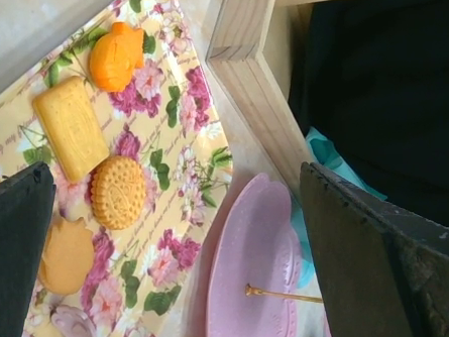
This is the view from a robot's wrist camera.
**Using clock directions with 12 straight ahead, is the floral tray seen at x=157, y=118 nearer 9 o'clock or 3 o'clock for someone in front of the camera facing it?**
3 o'clock

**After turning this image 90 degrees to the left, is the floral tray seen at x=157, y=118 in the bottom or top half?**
bottom

